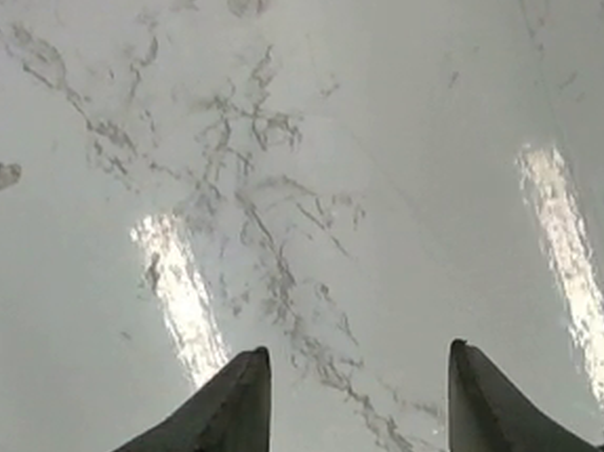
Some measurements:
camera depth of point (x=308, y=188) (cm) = 25.7
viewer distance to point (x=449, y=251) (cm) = 25.5
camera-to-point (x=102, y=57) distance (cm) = 26.0
